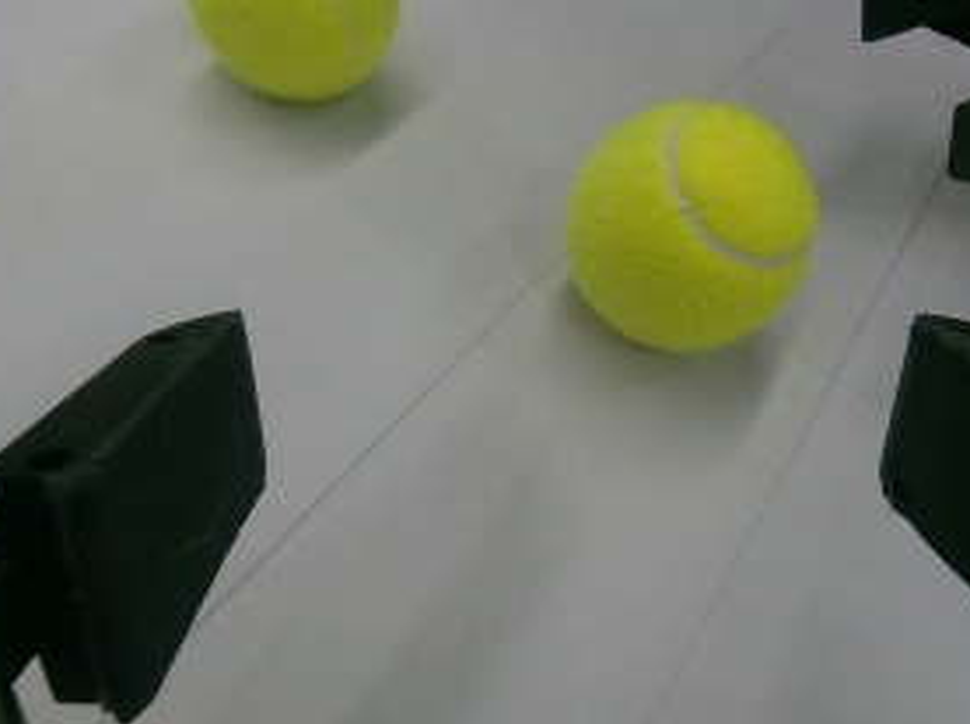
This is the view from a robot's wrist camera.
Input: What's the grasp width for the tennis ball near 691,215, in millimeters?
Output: 62 millimeters
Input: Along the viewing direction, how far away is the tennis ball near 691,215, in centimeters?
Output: 18.0 centimeters
